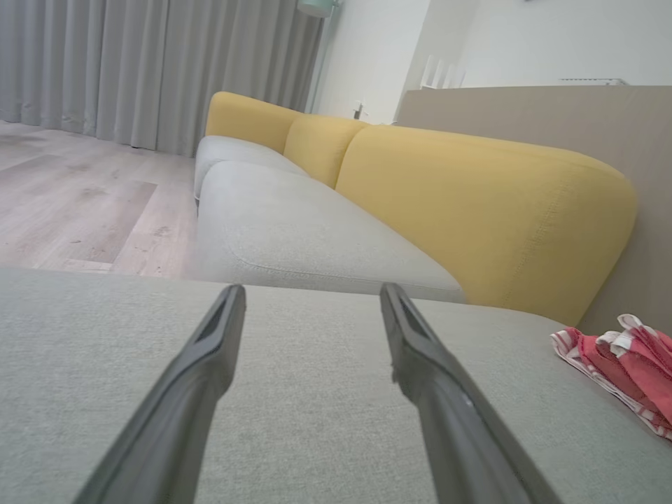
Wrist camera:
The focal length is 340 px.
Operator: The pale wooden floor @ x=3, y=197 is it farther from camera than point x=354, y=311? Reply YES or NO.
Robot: YES.
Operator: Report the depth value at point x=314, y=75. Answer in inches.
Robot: Roughly 132.0 inches from the viewpoint.
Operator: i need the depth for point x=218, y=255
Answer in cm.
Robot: Roughly 64.0 centimeters from the viewpoint.
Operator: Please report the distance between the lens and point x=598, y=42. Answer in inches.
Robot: 48.2 inches, roughly.
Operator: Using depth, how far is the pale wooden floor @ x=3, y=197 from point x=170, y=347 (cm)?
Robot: That's roughly 163.3 centimeters.
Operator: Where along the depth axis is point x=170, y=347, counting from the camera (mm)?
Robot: Close to 257 millimeters.
